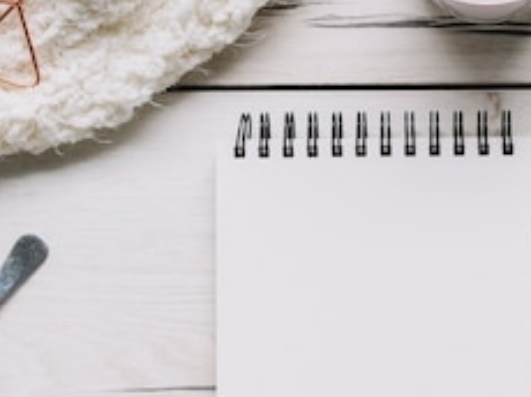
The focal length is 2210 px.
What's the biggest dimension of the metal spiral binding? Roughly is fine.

12 centimetres

